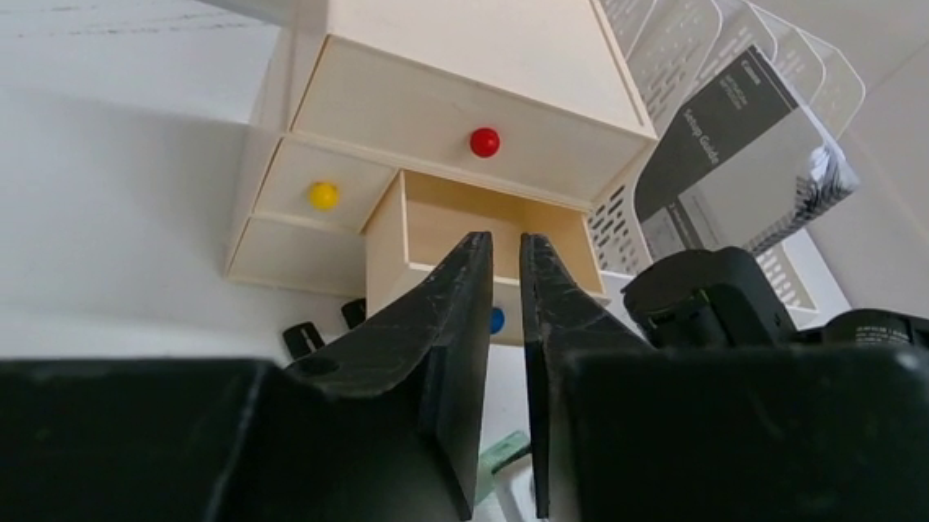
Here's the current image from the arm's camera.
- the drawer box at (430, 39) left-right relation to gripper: left
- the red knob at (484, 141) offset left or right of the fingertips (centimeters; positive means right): -2
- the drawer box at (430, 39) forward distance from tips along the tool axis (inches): 8
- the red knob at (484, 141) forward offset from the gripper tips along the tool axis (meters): 0.19
